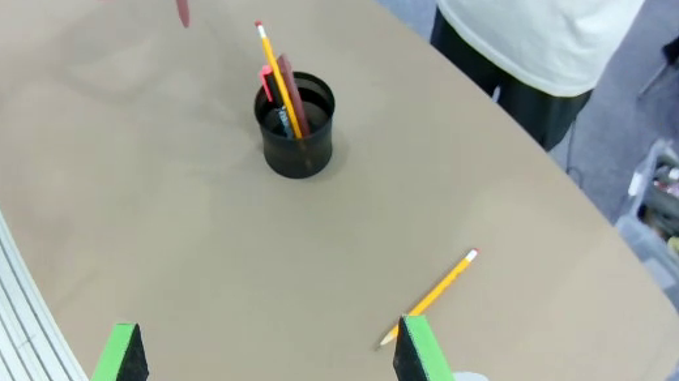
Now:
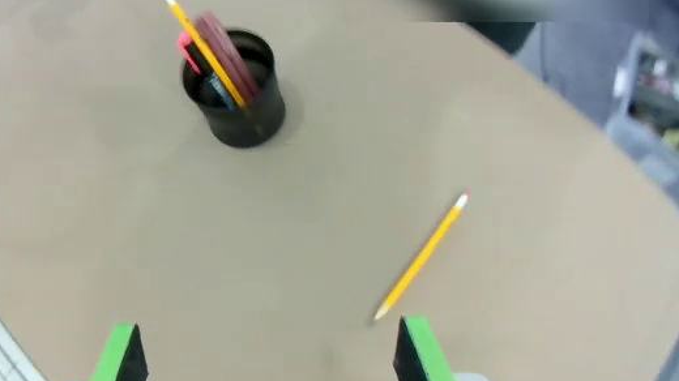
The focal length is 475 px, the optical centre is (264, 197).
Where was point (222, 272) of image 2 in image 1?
[254, 281]
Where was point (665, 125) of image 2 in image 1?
[671, 233]
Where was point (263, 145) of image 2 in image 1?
[308, 178]
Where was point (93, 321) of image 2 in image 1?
[126, 304]
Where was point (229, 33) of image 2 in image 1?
[296, 75]
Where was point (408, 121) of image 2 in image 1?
[435, 180]
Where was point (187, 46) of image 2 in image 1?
[266, 75]
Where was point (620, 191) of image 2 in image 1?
[612, 269]
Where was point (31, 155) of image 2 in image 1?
[96, 148]
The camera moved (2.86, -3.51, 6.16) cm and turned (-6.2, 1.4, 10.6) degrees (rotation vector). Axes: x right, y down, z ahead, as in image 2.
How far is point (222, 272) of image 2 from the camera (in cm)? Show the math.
Same point in image 1: (254, 281)
Lens distortion: small
With the camera's turn undone = (254, 281) rotated by (6.2, -1.4, -10.6) degrees = (253, 231)
Disparity in y = 231 - 272 = -41 px
Pixels from centre = 231 - 197 = 34 px
Depth = (focal length * move down - pixels from centre * move ahead) / disparity = (475 * (-3.51) - 34 * 6.16) / (-41) = (-1667.25 - 209.44) / (-41) = -1876.69 / (-41) = 45.8 cm
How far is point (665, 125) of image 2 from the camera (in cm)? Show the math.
Same point in image 1: (671, 233)
Lens distortion: too large to triangulate
Depth ~ 113.8 cm
